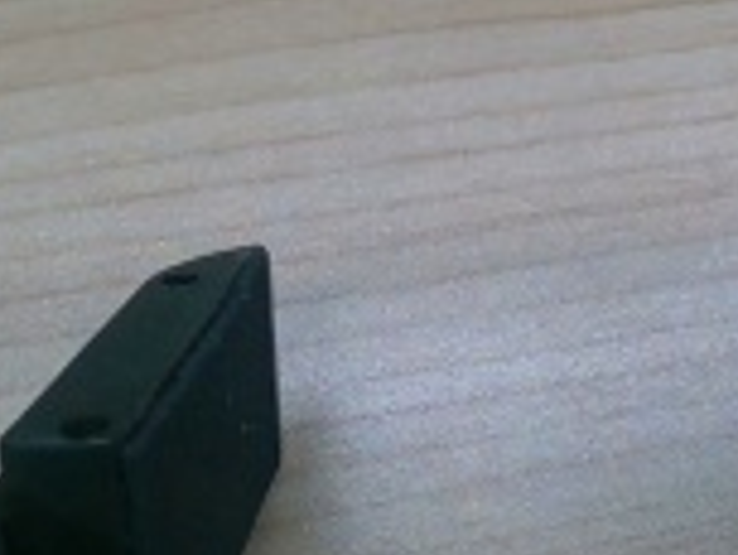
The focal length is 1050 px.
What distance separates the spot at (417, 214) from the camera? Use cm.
approximately 12 centimeters
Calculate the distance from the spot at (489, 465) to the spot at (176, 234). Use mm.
approximately 46 millimeters
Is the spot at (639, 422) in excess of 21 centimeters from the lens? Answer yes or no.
no
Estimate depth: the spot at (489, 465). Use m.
approximately 0.11 meters
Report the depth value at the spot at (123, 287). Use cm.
approximately 12 centimeters
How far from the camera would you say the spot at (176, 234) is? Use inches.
approximately 5 inches
